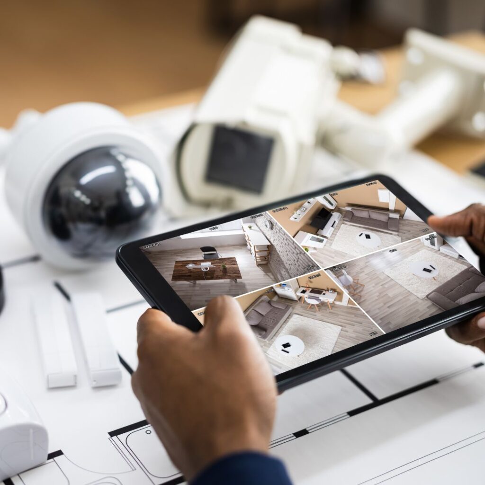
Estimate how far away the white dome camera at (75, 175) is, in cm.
60.0
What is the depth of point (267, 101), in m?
0.721
